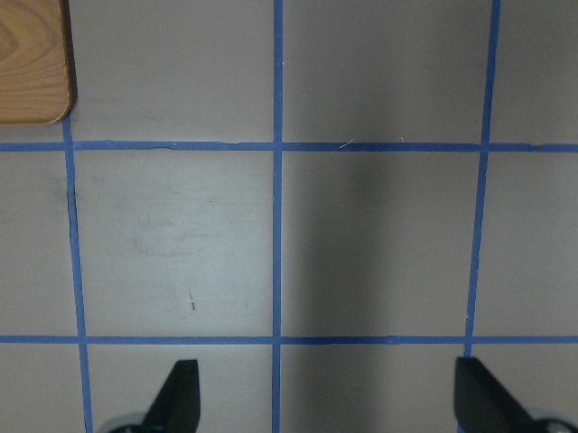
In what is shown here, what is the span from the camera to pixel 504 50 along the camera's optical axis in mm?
468

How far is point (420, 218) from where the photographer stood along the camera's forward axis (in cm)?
49.8

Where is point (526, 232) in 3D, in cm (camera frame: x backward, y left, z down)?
(-50.2, -28.0, 2.0)

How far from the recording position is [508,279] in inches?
20.12

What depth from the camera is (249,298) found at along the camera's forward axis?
511 mm

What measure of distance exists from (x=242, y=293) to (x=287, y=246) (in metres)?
0.081

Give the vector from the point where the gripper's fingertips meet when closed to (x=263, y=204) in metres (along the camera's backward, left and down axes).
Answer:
(-0.332, 0.047, -0.072)

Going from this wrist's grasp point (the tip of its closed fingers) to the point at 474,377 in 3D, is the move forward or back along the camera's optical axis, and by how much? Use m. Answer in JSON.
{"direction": "back", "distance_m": 0.030}

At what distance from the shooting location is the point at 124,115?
1.559ft

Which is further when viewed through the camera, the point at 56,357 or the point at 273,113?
the point at 56,357

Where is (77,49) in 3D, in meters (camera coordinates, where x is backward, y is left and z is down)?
(-0.463, 0.240, -0.186)

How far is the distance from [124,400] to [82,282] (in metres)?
0.161

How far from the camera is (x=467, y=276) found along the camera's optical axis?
0.510 m

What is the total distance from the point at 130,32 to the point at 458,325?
0.517 metres

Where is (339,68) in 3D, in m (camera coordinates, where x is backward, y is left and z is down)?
(-0.470, -0.052, -0.166)

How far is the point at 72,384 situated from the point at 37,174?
266mm

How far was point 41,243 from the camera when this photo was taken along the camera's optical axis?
1.631 ft

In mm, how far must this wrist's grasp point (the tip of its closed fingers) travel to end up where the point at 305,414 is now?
425

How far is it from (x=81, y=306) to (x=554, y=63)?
2.050 feet

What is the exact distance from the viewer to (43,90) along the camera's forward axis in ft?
1.529

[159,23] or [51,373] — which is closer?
[159,23]

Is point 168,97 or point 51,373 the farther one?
point 51,373

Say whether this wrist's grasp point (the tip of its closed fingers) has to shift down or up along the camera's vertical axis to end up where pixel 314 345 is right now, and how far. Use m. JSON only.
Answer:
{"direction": "down", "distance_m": 0.104}

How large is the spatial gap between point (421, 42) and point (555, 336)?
39.8cm

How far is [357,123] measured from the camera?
479mm
